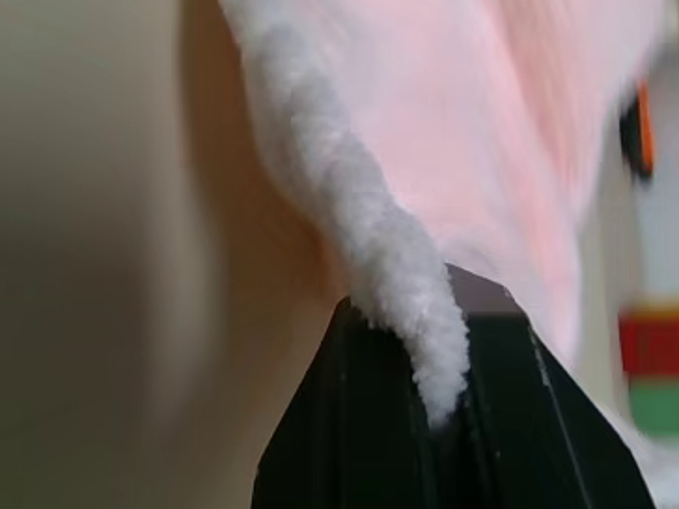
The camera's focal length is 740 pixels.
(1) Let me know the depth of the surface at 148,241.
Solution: Roughly 0.096 meters
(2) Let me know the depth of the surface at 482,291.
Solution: Roughly 0.075 meters
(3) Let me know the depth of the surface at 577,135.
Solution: Roughly 0.184 meters
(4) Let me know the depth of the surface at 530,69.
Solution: Roughly 0.178 meters
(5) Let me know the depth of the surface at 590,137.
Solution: Roughly 0.188 meters
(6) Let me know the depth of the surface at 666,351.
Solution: Roughly 0.450 meters
